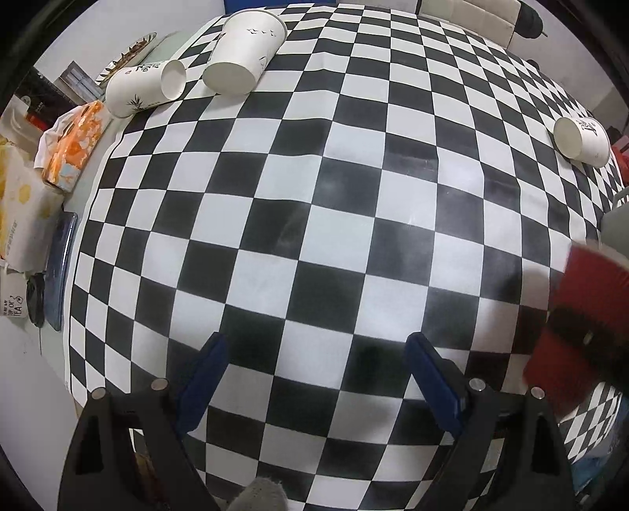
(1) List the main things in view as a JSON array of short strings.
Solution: ["checkered tablecloth", "white cups with dark print", "orange and white soft pack", "black gripper fingers with blue pads", "red object at the right"]
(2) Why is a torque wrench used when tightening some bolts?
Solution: It lets the user tighten a bolt to a set torque, so it is neither too loose nor too tight.
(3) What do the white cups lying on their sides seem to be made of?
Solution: They seem to be made of paper.
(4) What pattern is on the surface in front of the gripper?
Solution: Black and white checks
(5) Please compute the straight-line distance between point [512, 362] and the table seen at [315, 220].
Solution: That's roughly 19.9 cm.
